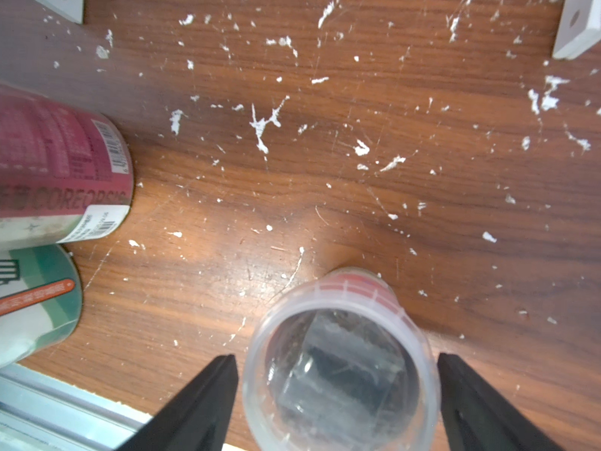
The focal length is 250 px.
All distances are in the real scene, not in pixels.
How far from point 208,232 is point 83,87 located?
0.133 m

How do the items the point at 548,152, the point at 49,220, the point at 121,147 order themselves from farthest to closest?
the point at 121,147 → the point at 49,220 → the point at 548,152

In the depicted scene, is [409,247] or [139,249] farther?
[139,249]

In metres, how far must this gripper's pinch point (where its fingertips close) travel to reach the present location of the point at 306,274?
0.069

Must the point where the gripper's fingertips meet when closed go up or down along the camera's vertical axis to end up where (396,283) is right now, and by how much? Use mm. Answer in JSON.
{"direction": "up", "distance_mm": 20}

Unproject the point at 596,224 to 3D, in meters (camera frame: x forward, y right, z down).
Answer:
(0.111, 0.149, -0.001)

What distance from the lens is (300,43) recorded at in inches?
5.84

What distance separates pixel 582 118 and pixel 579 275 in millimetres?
74

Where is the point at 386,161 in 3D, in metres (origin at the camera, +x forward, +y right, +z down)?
(0.139, 0.050, -0.034)

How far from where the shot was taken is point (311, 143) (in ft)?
0.493

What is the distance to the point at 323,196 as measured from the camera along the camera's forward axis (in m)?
0.150

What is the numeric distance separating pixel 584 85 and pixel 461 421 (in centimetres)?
15.5

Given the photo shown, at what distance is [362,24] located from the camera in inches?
5.42

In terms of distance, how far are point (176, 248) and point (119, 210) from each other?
44 mm

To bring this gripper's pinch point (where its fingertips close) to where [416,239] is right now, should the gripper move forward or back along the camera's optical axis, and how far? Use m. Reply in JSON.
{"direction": "forward", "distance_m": 0.044}

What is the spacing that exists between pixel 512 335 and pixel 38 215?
25.7 cm

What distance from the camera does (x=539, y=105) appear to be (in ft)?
0.378

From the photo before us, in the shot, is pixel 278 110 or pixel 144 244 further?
pixel 144 244

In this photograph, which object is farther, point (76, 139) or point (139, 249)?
point (139, 249)

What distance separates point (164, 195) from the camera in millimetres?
182

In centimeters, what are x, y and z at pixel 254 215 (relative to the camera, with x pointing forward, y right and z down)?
(16.4, -2.8, -0.6)

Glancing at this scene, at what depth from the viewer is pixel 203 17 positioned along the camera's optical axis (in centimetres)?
16.5

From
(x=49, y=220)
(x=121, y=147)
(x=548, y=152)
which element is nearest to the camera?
(x=548, y=152)

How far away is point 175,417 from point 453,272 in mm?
135

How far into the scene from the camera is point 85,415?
0.219 meters

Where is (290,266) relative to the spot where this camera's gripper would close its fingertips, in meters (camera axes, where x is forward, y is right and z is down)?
(0.067, -0.021, -0.028)

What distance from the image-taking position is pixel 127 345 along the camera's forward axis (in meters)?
0.201
